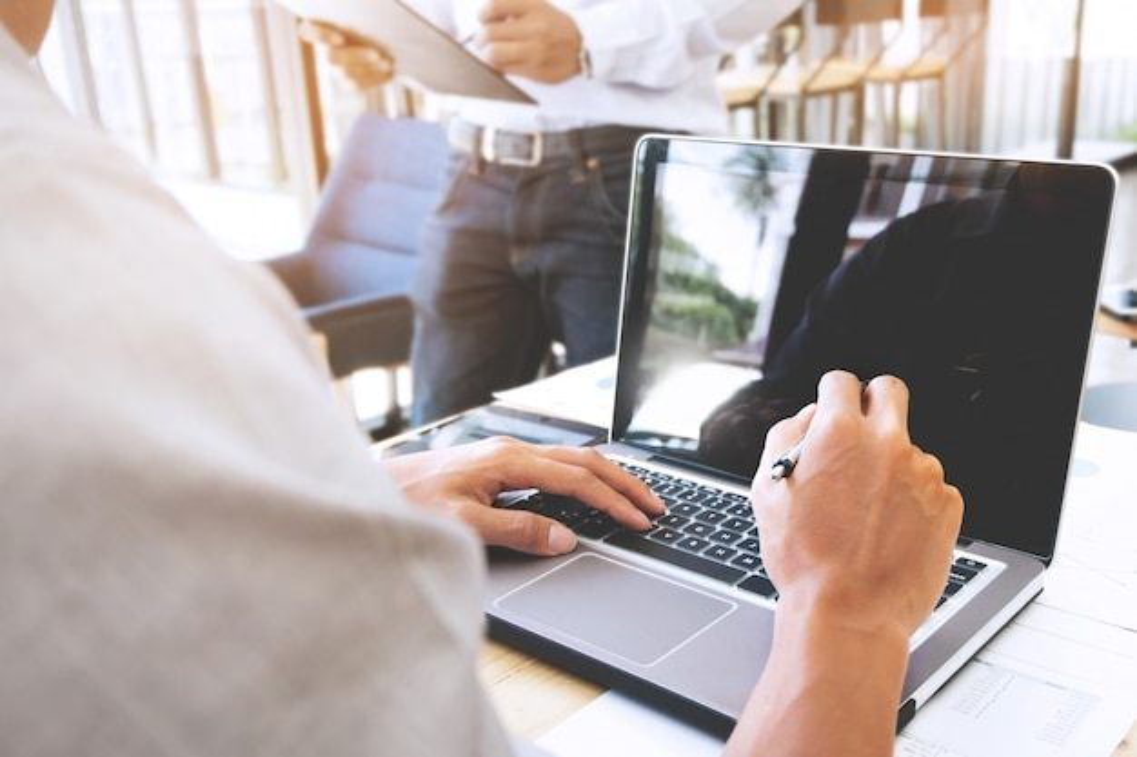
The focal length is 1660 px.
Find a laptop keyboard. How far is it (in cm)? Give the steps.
Position in the image: (696, 532)
Endpoints: (500, 503), (965, 583)
Span in pixels = √((965 - 500)² + (583 - 503)²) = 472 px
Real span ≈ 27.6 cm
Depth = focal length × real span / span in pixels = 1660 × 27.6 / 472 = 97.1 cm
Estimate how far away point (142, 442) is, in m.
0.554
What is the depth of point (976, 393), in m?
0.935
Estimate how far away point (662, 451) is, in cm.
109.2
